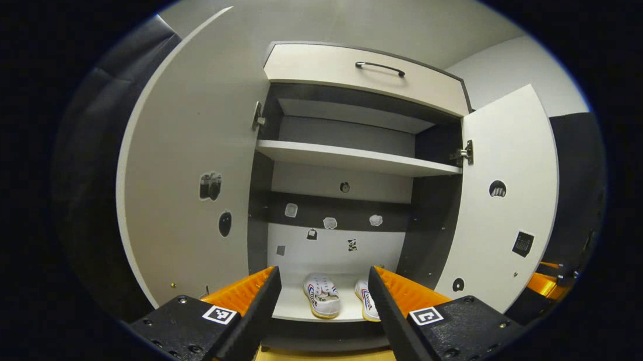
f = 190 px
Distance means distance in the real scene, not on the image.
Based on this photo, what's the distance between point (300, 62) and point (380, 191)? A rough figure will do.
Answer: Around 50cm.
how far away is point (300, 62) from the camera in this shot
A rough figure will do.
Answer: I'd estimate 33cm.
Work out how far point (168, 217) is from the camera's viewpoint. A rough figure will do.
Answer: About 11cm from the camera.
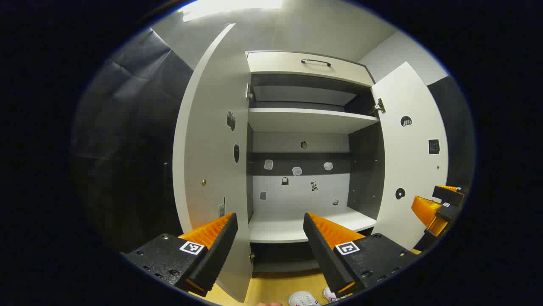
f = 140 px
Based on this photo, what's the distance between the white shoe cabinet located at (312, 123) and point (315, 249)? A rough figure will do.
Answer: Around 45cm.
how far away is the white shoe cabinet located at (312, 123) from the camera in this shot
A rough figure will do.
Answer: I'd estimate 46cm.
Work out how far point (270, 235) is from the camera's viewpoint. A rough figure will do.
Answer: About 38cm from the camera.
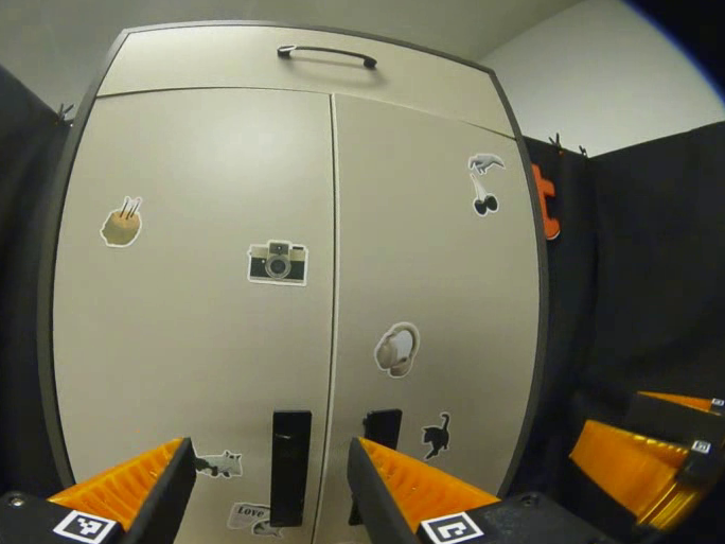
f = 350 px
Based on this photo, what's the distance between the pale shoe cabinet located at (191, 331) and the bar handle located at (329, 51)? A rough figure will do.
Answer: Around 37cm.
how far away is the pale shoe cabinet located at (191, 331) from the camera in this shot
A rough figure will do.
Answer: I'd estimate 24cm.
Work out how far the bar handle located at (329, 51) is from the camera's viewpoint. A rough figure will do.
Answer: About 31cm from the camera.
